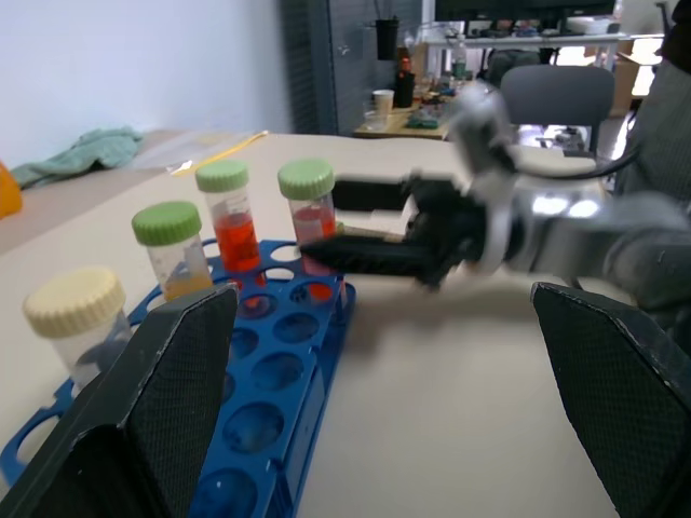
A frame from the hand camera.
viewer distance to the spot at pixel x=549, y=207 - 0.278 metres
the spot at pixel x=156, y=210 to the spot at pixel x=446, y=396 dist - 0.198 metres
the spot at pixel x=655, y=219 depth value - 0.266 metres
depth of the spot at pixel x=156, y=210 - 0.230 metres
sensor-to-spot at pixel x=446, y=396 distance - 0.259 metres
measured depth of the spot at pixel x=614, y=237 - 0.271 metres
